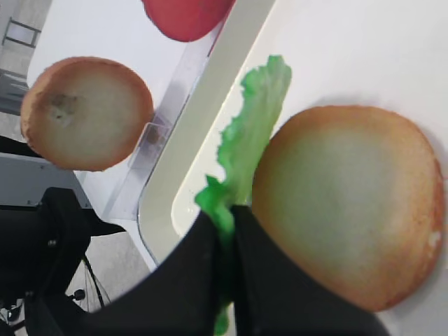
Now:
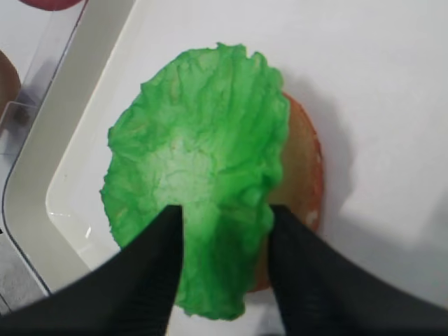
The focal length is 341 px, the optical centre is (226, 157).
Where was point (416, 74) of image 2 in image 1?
out of view
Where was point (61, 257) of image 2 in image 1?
hidden
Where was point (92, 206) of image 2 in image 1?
hidden
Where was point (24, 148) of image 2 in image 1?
[158, 164]
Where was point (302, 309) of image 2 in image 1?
on the gripper
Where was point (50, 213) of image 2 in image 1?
[174, 223]
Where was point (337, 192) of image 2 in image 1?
out of view
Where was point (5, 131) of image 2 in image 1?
[138, 148]
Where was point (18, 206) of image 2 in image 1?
[150, 215]
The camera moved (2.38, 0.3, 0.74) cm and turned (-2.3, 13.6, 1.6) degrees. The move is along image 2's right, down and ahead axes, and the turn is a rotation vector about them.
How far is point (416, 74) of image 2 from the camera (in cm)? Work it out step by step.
Same point in image 1: out of view, so can't triangulate
Depth ≈ 13.8 cm
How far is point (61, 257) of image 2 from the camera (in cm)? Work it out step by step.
Same point in image 1: hidden, so can't triangulate
Depth ≈ 22.3 cm
